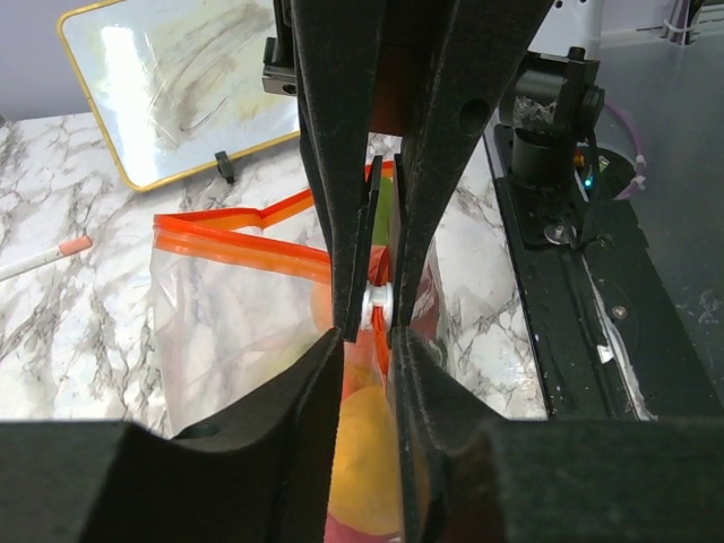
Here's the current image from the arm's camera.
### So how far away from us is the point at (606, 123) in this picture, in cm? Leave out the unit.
56.8

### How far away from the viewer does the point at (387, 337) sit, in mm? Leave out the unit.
153

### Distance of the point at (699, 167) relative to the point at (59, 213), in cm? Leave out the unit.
73.8

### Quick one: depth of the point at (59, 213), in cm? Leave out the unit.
61.5

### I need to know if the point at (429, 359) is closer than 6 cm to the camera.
nope

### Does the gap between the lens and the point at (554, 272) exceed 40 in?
nope

